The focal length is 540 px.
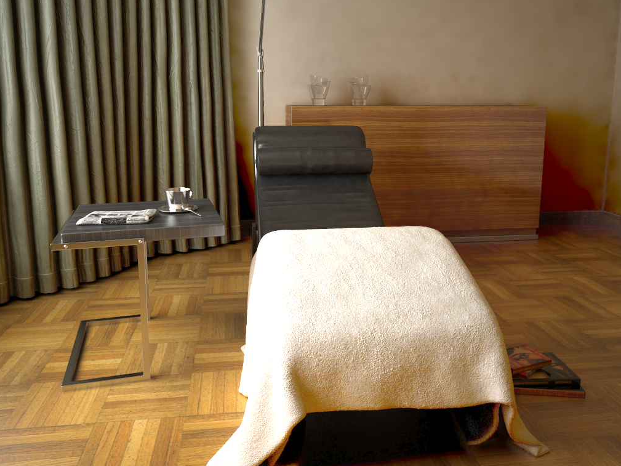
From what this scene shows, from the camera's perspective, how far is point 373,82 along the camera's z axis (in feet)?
12.2

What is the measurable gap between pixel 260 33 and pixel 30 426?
81.8 inches

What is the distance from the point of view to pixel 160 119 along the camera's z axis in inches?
121

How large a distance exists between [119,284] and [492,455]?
78.6 inches

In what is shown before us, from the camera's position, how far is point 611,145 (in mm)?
4046

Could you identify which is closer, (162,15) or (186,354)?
(186,354)

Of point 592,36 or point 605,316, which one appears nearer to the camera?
point 605,316

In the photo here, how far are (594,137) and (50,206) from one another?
147 inches

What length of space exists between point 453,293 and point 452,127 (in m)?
2.14

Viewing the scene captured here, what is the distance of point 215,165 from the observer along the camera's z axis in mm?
3408

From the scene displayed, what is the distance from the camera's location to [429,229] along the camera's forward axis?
182cm

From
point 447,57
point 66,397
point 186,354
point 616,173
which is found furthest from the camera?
point 616,173

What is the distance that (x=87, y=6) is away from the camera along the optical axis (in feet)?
8.37

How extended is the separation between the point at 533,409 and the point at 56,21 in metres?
2.55

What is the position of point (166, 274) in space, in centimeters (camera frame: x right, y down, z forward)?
(-78, 22, 298)

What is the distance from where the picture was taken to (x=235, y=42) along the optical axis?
11.6ft

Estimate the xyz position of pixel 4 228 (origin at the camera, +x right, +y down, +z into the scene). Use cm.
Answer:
(-142, -2, 252)

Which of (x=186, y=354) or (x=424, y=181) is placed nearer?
(x=186, y=354)

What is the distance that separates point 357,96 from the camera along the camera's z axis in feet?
11.2

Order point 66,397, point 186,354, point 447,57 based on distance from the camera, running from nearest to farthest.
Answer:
point 66,397 < point 186,354 < point 447,57

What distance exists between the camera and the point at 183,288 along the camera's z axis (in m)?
2.76

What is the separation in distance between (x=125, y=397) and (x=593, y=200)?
3.73 m

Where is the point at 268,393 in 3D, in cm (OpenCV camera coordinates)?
(-10, 39, 138)
